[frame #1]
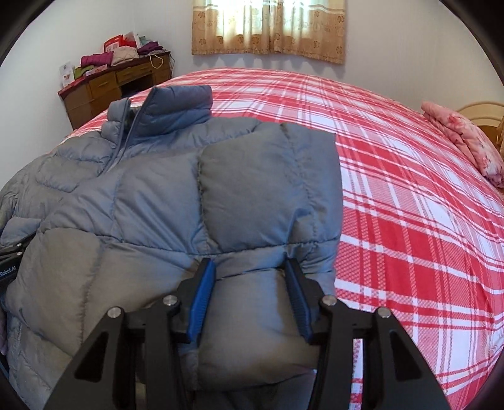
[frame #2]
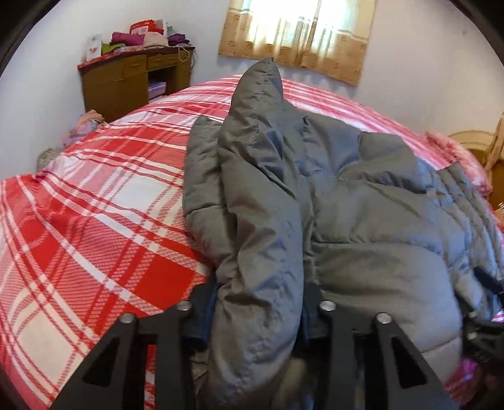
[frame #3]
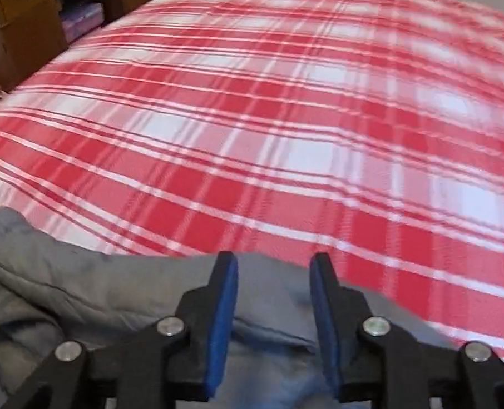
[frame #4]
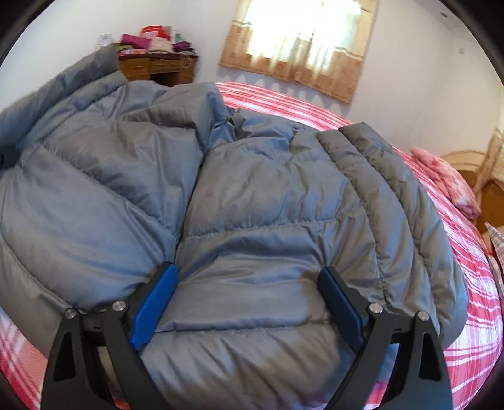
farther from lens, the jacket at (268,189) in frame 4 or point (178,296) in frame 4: the jacket at (268,189) in frame 4
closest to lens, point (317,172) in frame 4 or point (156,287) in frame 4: point (156,287) in frame 4
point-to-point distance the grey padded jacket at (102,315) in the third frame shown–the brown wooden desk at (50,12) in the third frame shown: 160.2 cm
